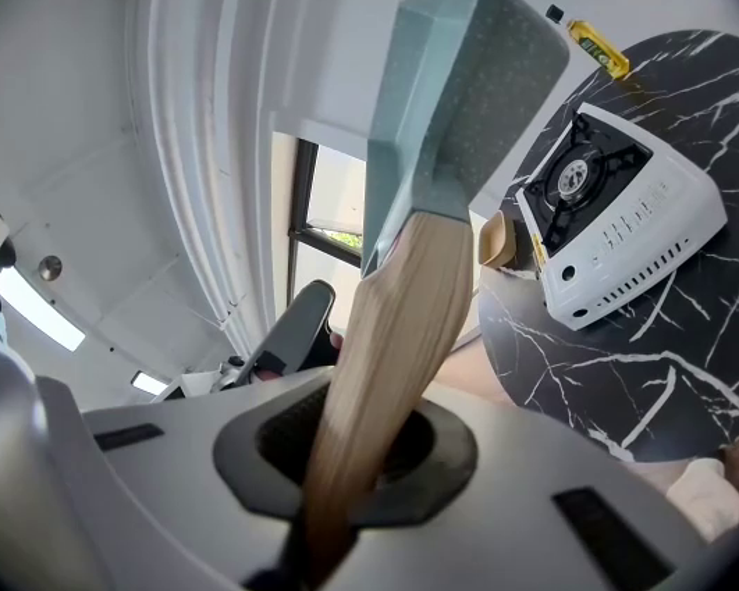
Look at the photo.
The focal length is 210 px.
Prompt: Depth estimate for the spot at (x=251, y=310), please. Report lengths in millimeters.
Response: 2408 mm

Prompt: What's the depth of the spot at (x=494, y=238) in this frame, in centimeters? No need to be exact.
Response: 59 cm

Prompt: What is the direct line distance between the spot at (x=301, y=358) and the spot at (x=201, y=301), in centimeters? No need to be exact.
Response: 387 cm

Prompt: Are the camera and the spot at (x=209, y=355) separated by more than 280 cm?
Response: Yes

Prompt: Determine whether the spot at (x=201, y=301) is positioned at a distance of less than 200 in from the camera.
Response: Yes

